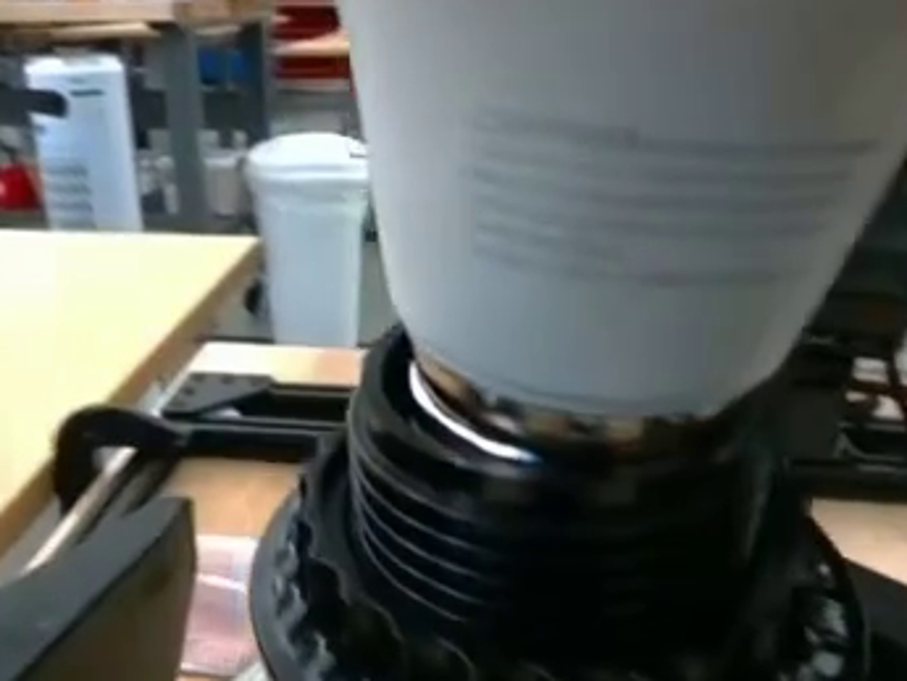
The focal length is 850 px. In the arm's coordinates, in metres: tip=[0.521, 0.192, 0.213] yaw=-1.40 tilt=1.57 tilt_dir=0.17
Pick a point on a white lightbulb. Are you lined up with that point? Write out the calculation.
White lightbulb: pixel (632, 169)
Where the gripper would land, going straight down: below the picture
Offset right in the picture ≈ 0.006 m
Offset up in the picture ≈ -0.045 m (measured in the arm's xy plane; from this camera angle, the point appears above the landing spot)
Picture right, in the arm's axes = (cos(yaw), sin(yaw)) = (cos(-1.40), sin(-1.40)) = (0.170, -0.985)
Picture up, in the arm's axes = (-sin(yaw), cos(yaw)) = (0.985, 0.170)
Move = offset right × picture right + offset up × picture up = 0.006 × (0.170, -0.985) + (-0.045) × (0.985, 0.170) = (-0.043, -0.014) m
Target = tip + move = (0.521, 0.192) + (-0.043, -0.014) = (0.478, 0.178) m
Distance to move = √((-0.043)² + (-0.014)²) = 0.045 m
Lined up (within 0.02 m)? 0.045 ≥ 0.02, so no
